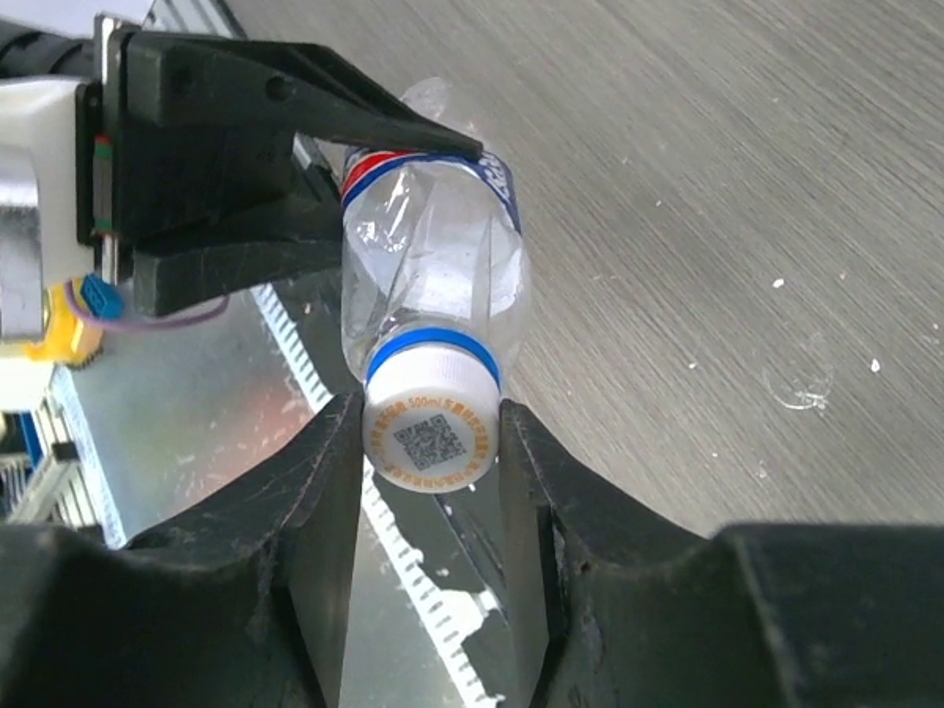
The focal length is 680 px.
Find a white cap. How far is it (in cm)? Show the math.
Location: (433, 392)
Endpoints: (431, 343), (431, 493)
Span in pixels = 493 - 343 = 150 px
Actual span ≈ 3.3 cm
Distance = focal length · actual span / span in pixels = 680 · 3.3 / 150 = 15.0 cm
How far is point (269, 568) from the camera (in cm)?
7.0
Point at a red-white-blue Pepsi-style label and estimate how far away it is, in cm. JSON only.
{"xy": [368, 164], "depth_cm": 23.1}
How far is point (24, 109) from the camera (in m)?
0.177
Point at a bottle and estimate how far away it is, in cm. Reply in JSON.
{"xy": [438, 298], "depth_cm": 18.4}
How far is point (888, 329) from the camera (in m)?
0.320
